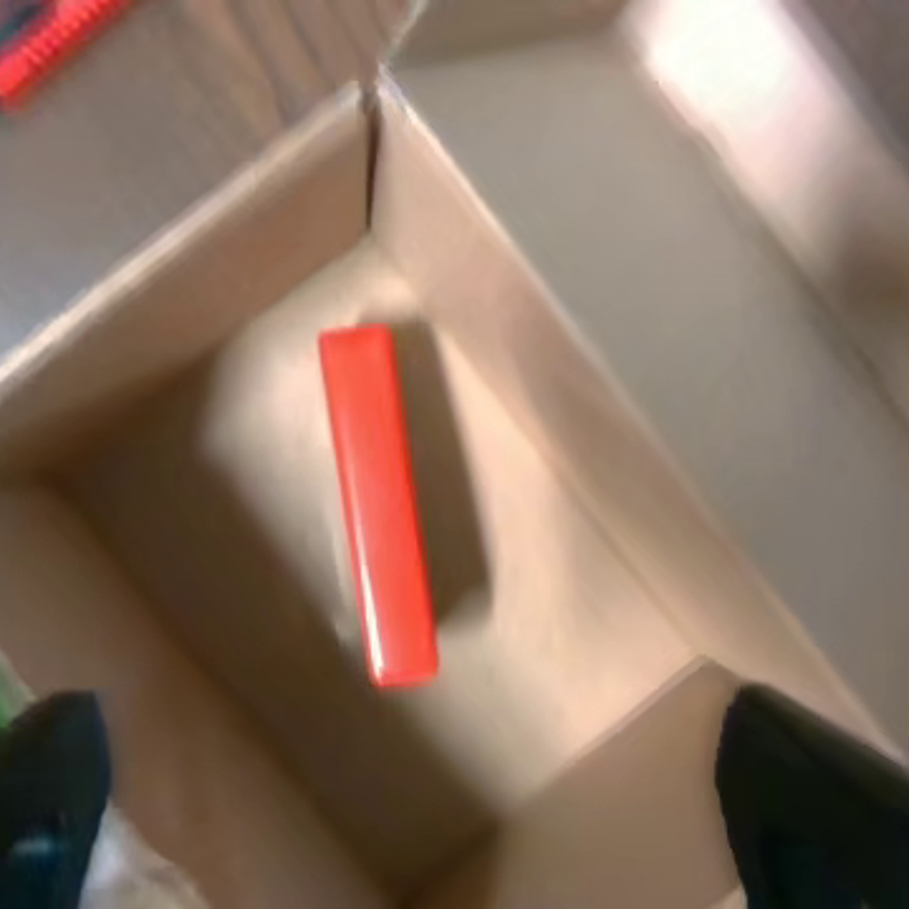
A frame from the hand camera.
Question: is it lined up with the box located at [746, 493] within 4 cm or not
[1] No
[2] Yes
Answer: [1]

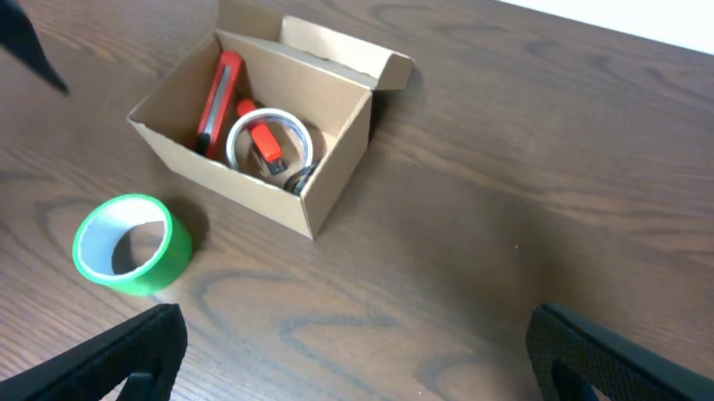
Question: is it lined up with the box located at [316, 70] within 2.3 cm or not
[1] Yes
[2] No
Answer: [2]

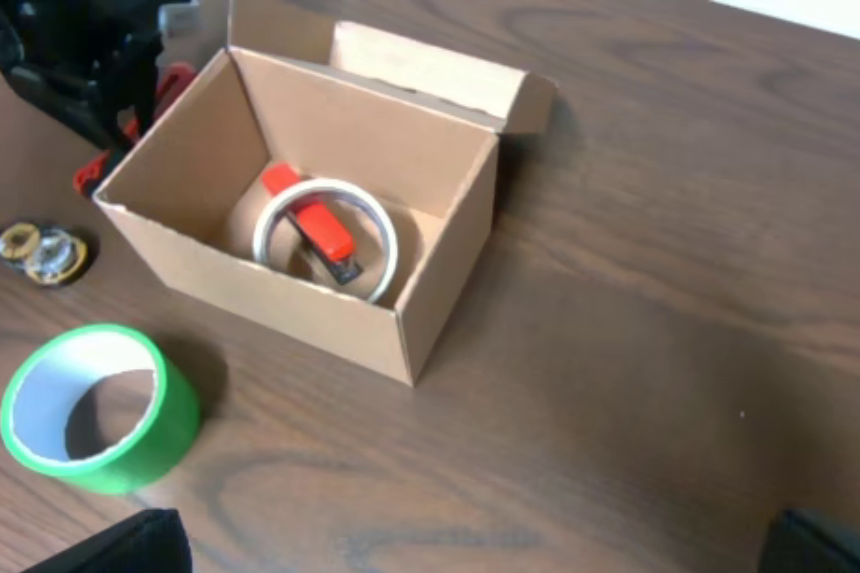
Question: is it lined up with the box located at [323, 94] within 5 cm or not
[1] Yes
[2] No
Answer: [2]

